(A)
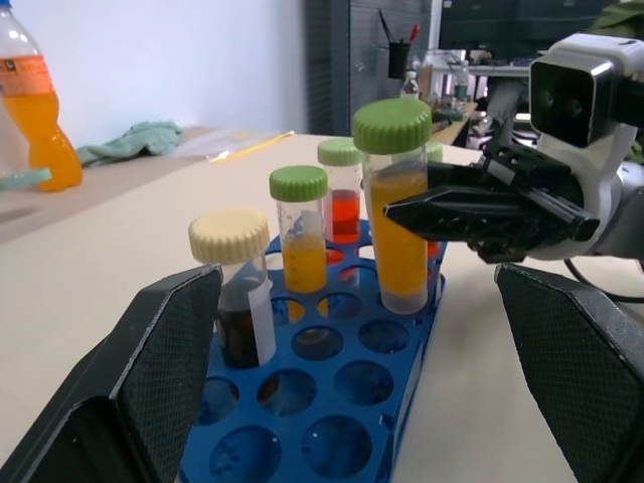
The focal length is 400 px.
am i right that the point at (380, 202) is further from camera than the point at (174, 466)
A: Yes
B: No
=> A
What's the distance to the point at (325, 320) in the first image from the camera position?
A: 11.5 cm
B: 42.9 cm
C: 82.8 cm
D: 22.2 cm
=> D
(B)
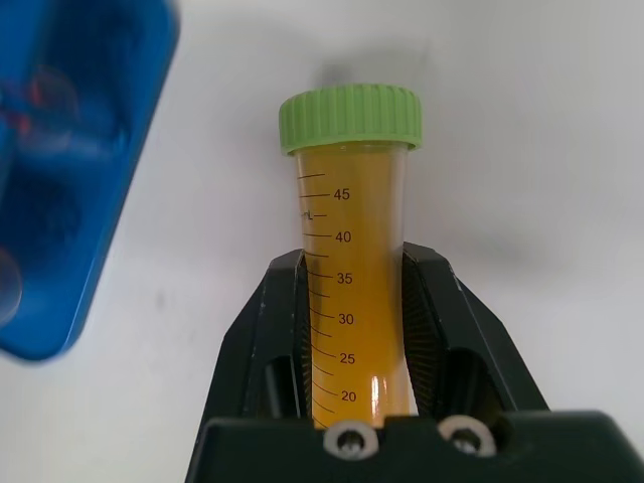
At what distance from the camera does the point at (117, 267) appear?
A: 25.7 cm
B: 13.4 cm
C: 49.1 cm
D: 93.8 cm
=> B
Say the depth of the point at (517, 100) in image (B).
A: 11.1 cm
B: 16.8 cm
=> A
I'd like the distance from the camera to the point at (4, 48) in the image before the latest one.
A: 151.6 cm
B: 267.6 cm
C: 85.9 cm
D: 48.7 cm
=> D
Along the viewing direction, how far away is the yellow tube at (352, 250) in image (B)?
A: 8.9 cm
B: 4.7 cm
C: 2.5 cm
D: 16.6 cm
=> A
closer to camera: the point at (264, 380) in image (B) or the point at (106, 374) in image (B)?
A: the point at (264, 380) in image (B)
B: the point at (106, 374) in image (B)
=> A
